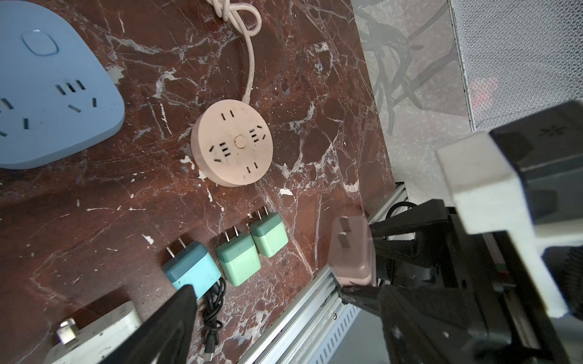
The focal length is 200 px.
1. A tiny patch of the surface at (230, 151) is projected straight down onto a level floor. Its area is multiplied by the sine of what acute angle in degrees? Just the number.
88
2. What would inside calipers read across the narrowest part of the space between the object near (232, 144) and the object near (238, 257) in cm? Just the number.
4.9
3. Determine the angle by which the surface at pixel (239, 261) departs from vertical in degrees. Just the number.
87
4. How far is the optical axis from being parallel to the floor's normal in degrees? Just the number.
41
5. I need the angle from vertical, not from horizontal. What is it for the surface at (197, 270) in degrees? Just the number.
84
